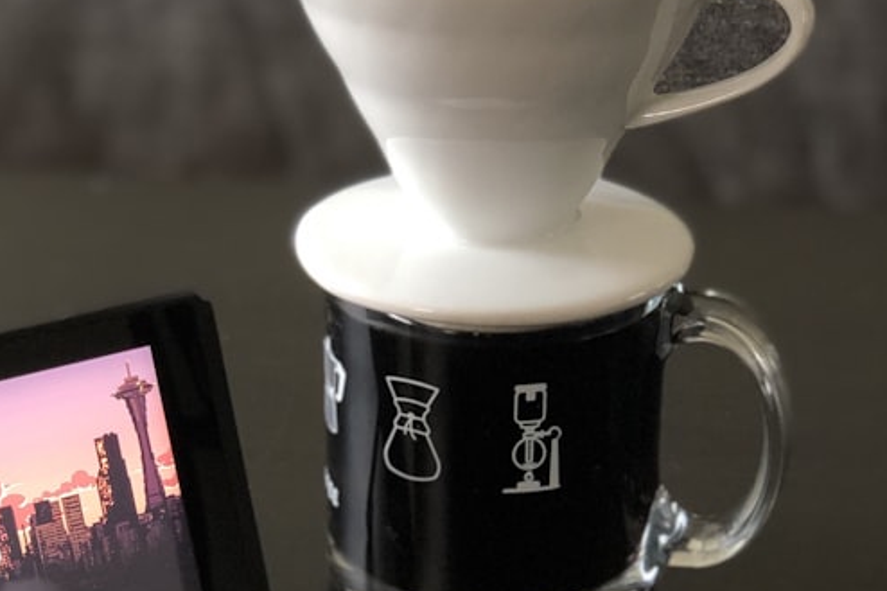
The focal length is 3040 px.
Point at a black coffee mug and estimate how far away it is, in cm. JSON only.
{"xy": [521, 466], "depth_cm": 72.6}
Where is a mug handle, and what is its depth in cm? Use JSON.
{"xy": [772, 396], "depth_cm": 75.6}
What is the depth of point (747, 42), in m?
0.740
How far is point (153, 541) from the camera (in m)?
0.717
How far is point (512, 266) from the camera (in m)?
0.720
